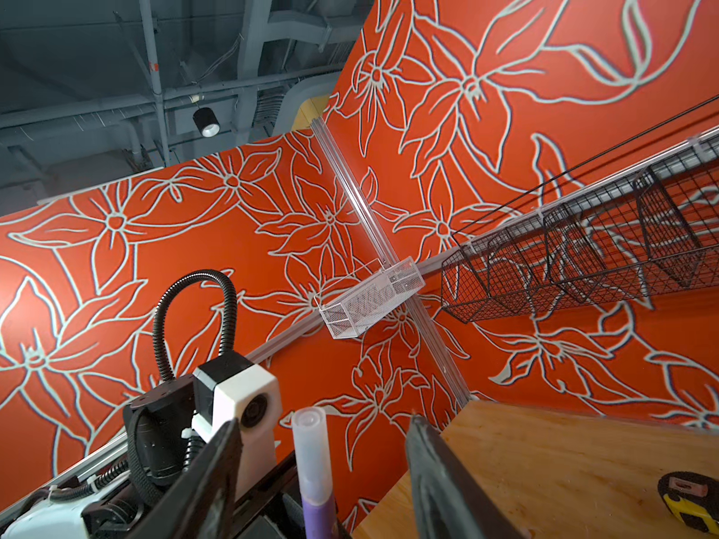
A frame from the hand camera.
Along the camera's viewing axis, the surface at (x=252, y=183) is 83 cm out.
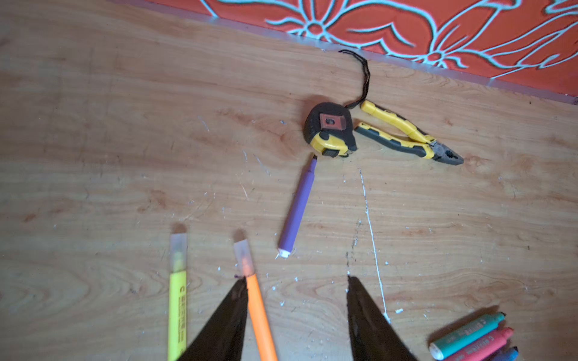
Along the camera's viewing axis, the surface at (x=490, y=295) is 28 cm out.
